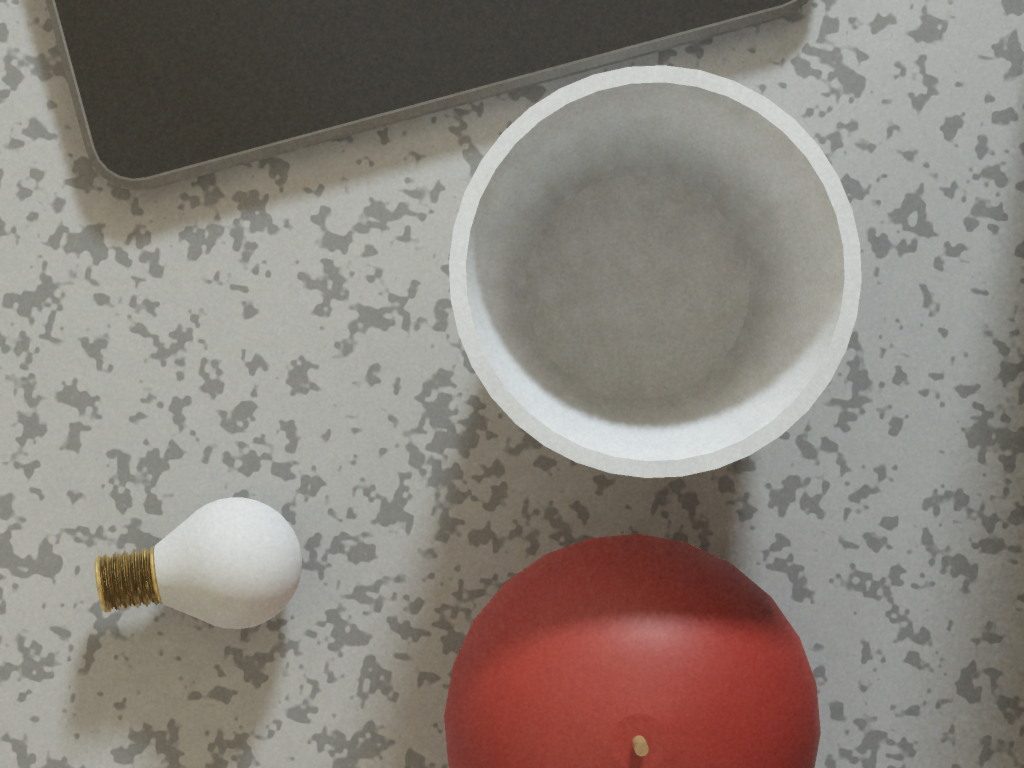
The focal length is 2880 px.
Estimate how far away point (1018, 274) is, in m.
0.586
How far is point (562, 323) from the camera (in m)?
0.582
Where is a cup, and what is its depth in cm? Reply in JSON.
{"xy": [655, 271], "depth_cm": 58.2}
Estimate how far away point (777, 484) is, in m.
0.586
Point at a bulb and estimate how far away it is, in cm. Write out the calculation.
Pixel: (211, 567)
Edges: (95, 563), (301, 563)
Size in the image = 301 - 95 = 206 px
True size ≈ 4.1 cm
Depth = focal length · true size / size in the image = 2880 · 4.1 / 206 = 57.3 cm
